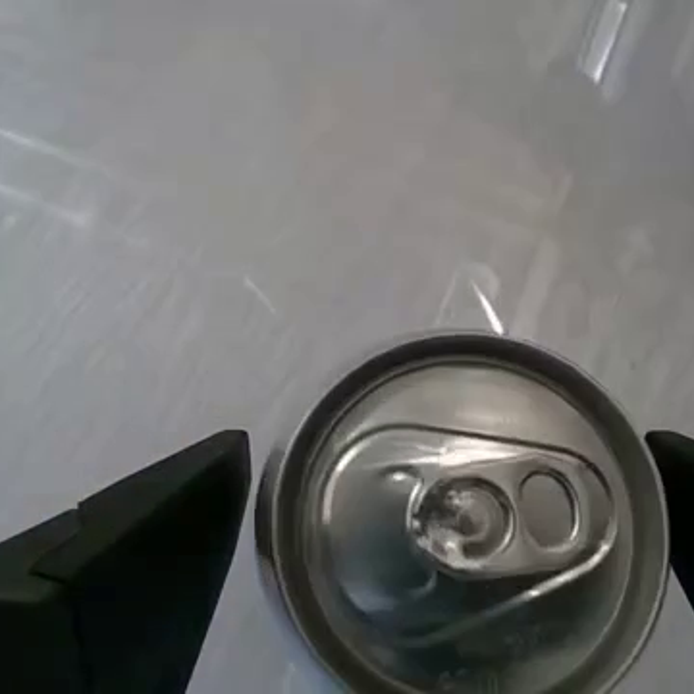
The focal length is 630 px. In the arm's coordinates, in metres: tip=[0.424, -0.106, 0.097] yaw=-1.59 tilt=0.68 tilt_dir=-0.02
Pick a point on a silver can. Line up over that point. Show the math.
Silver can: pixel (463, 509)
Going straight down, the gripper lands at: (455, 461)
Gap right in the image ≈ 0.000 m
Gap up in the image ≈ -0.010 m
Image right, in the arm's axes = (cos(yaw), sin(yaw)) = (cos(-1.59), sin(-1.59)) = (-0.019, -1.000)
Image up, in the arm's axes = (-sin(yaw), cos(yaw)) = (1.000, -0.019)
Move = gap right * image right + gap up * image up = 0.000 * (-0.019, -1.000) + (-0.010) * (1.000, -0.019) = (-0.010, 0.000) m
New position = tip + move = (0.424, -0.106) + (-0.010, 0.000) = (0.414, -0.106) m
Length of the move = sqrt((-0.010)^2 + 0.000^2) = 0.010 m
Lined up before moving (within 0.02 m)? 0.010 < 0.02, so yes
